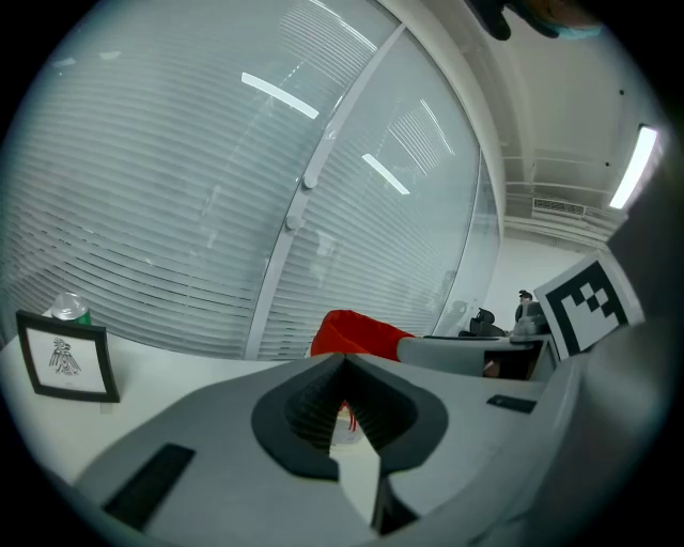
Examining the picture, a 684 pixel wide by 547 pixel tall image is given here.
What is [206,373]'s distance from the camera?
0.717 feet

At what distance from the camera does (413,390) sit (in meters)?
0.055

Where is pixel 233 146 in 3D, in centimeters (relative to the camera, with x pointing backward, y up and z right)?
(-23.6, 24.6, -21.2)

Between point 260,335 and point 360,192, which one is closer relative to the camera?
point 260,335

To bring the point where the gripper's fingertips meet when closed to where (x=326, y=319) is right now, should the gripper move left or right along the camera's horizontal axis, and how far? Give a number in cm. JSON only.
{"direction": "left", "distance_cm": 2.9}

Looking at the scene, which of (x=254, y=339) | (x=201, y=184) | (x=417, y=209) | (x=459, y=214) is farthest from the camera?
(x=459, y=214)

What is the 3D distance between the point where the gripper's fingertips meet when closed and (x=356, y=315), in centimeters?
22.2

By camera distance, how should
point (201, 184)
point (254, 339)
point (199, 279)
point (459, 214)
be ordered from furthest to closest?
point (459, 214) → point (254, 339) → point (199, 279) → point (201, 184)

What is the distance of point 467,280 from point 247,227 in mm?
1578

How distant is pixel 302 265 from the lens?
384 mm

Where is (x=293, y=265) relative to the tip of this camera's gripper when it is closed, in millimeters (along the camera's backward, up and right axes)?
(-261, 67, -120)

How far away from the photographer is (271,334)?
1.231ft

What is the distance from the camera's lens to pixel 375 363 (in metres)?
0.087

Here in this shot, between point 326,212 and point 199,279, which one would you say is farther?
point 326,212

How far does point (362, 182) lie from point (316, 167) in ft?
0.493

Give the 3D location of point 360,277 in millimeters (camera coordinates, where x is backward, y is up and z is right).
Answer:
(-498, -19, 62)

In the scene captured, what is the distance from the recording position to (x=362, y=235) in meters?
0.461

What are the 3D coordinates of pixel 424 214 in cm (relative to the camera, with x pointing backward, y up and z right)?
(-61.3, 24.0, 35.4)

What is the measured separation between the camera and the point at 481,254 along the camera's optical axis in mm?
1324

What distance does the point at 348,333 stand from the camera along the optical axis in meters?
0.321

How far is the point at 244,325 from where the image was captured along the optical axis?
33.8cm

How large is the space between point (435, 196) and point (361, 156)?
1.467 ft

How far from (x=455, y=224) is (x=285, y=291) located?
0.995 m

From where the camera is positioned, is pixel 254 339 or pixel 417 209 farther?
pixel 417 209

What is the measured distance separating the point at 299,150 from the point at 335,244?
9.58 inches

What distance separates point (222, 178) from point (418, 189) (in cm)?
63.2

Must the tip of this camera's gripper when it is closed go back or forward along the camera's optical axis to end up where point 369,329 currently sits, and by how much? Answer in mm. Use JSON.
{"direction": "forward", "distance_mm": 216}
